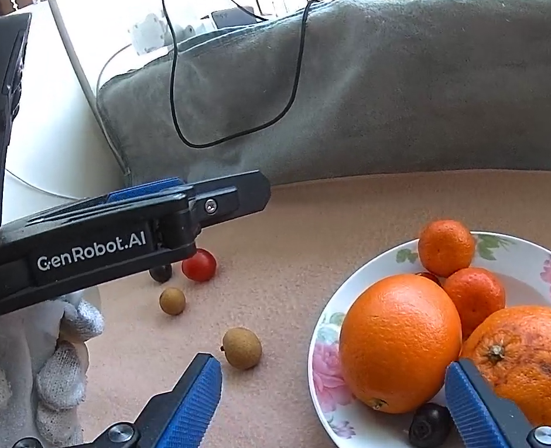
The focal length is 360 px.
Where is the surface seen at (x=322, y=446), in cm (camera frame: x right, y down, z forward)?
(2.3, 12.3, 17.2)

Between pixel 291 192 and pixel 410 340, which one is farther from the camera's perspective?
pixel 291 192

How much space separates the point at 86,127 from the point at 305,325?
46.0 centimetres

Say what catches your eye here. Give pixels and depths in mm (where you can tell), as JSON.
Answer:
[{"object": "dark fruit", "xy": [160, 273]}, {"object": "cherry tomato", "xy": [199, 264]}, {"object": "dark berry", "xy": [429, 426], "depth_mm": 141}]

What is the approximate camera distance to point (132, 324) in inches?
13.05

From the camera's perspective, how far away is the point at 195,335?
28.9cm

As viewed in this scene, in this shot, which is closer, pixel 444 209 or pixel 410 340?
pixel 410 340

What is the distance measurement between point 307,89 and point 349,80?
4.7 centimetres

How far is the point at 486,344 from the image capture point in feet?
0.439

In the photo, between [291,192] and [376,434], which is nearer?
[376,434]

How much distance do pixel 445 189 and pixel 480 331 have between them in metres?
0.204

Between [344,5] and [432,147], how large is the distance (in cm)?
15.7

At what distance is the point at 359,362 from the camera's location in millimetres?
158

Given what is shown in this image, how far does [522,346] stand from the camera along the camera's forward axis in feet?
0.386

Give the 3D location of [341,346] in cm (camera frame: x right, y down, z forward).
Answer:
(3.3, 6.2, 17.4)

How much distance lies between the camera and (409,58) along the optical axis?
26.7 centimetres

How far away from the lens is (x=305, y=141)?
352 millimetres

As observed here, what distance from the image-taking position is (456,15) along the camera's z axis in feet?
0.767
